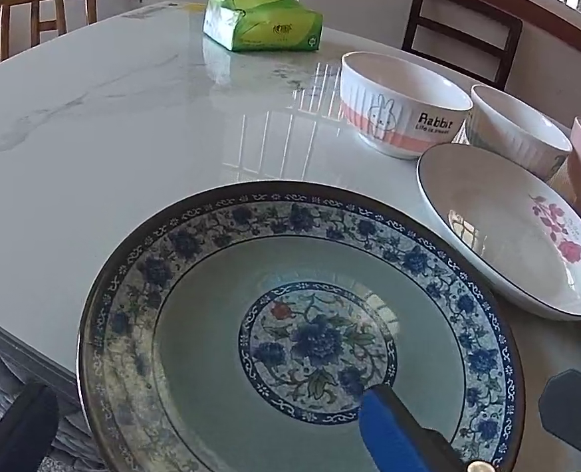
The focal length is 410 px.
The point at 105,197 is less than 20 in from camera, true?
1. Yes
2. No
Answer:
1
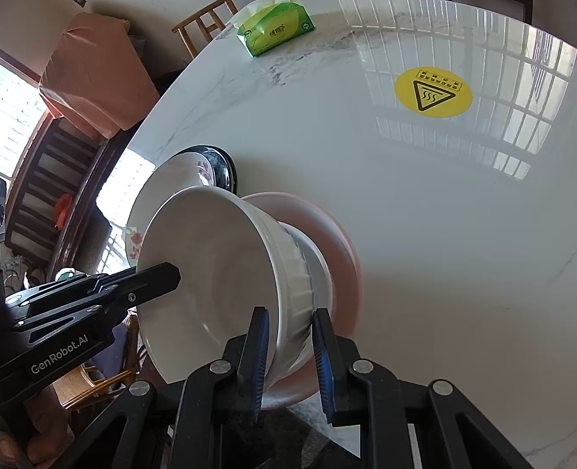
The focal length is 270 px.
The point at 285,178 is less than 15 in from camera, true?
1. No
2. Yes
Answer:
2
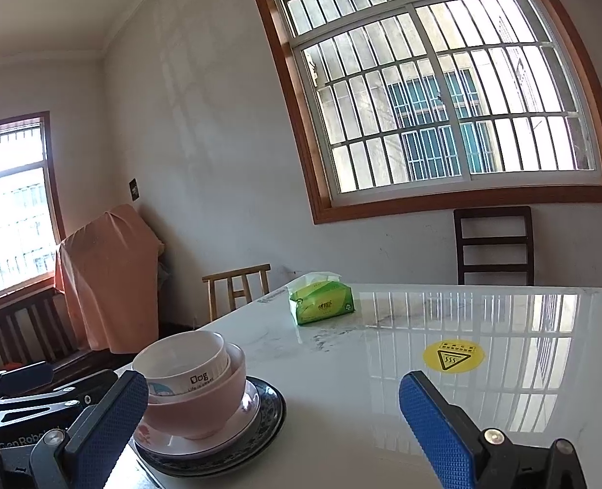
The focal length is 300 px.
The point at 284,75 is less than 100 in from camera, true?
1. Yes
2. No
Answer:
1
